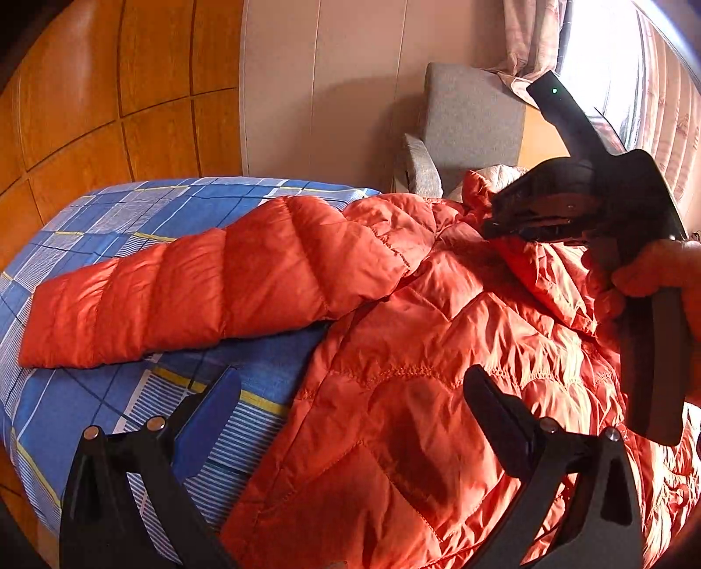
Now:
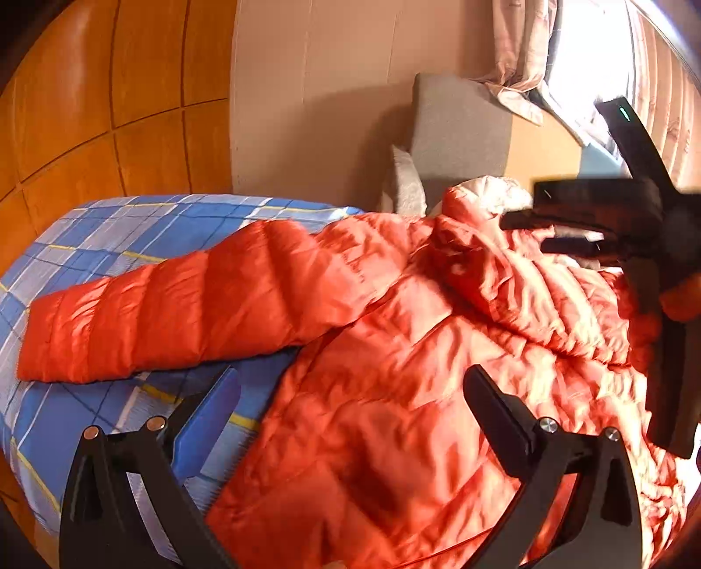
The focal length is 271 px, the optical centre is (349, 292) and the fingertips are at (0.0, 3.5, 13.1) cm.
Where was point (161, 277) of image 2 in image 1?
[175, 255]
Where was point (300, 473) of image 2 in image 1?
[340, 459]
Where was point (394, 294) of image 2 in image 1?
[427, 268]
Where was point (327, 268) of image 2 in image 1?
[358, 240]
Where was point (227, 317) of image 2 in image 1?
[250, 292]
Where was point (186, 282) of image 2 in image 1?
[203, 258]
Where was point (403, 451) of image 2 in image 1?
[450, 431]
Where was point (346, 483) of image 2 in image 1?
[391, 468]
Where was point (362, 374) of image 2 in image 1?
[401, 350]
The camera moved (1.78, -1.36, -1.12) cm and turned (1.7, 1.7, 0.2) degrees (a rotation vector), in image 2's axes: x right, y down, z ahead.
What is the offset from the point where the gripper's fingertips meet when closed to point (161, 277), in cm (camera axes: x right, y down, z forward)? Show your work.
Same point in image 1: (175, 255)
Lens distortion: too large to triangulate
Depth by eye: about 21.7 cm
Right of the camera: about -18.4 cm
Down from the camera: about -1.5 cm
From the fingertips = (right, down, depth) - fingertips = (-18.4, -1.5, 21.7) - (0.0, 3.5, 13.1) = (-18.4, -5.0, 8.6) cm
Between the fingers? no
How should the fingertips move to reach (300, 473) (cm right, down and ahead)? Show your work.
Same point in image 1: (340, 459)
Lens distortion: too large to triangulate
Depth by eye: about 11.4 cm
Right of the camera: about -2.5 cm
Down from the camera: about 9.3 cm
From the fingertips = (right, down, depth) - fingertips = (-2.5, 9.3, 11.4) - (0.0, 3.5, 13.1) = (-2.5, 5.8, -1.7) cm
Between the fingers? no
